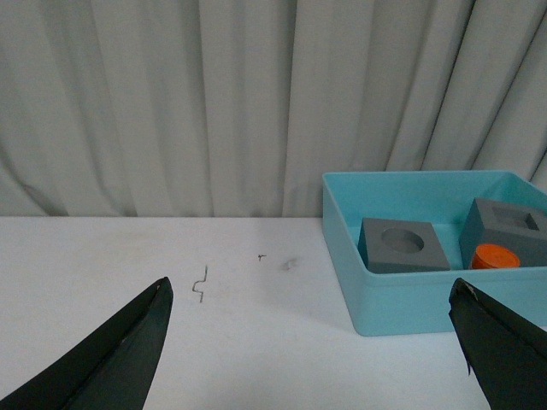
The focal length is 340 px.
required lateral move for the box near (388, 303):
right
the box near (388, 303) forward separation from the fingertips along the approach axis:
18.6 cm
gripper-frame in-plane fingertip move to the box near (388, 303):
right: 11.4 cm, then down: 19.8 cm
